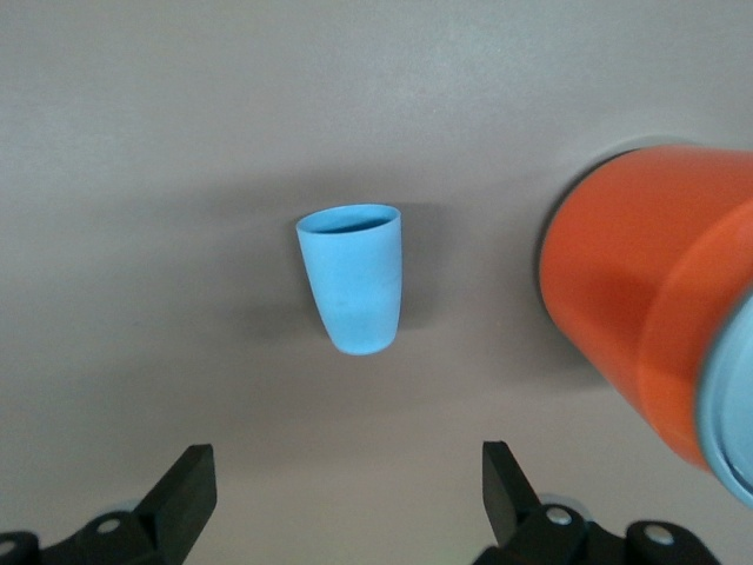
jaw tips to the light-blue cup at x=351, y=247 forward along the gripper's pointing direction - 6 inches
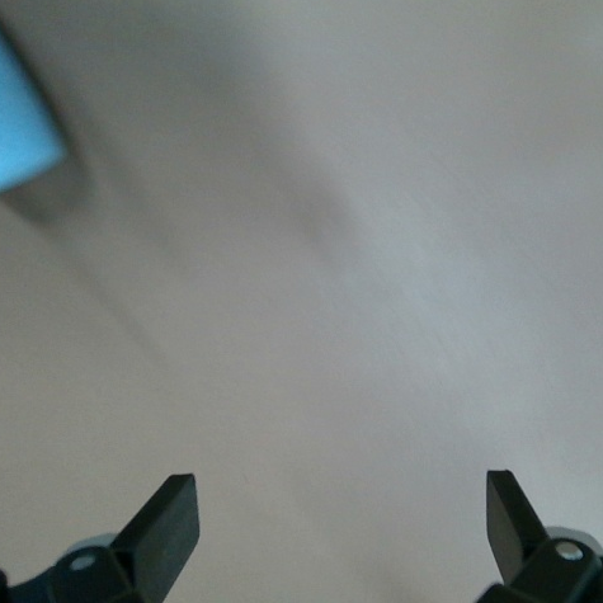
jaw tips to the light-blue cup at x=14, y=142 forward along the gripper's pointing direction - 5 inches
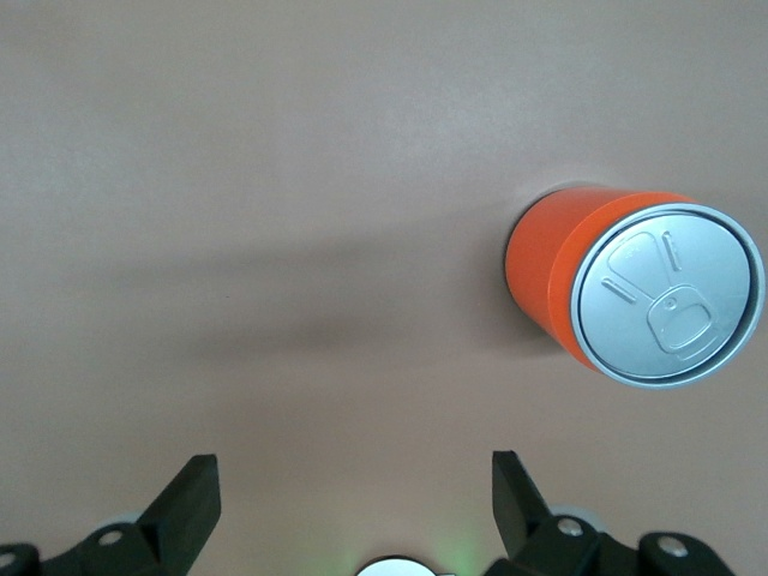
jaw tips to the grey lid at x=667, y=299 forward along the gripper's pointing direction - 9 inches
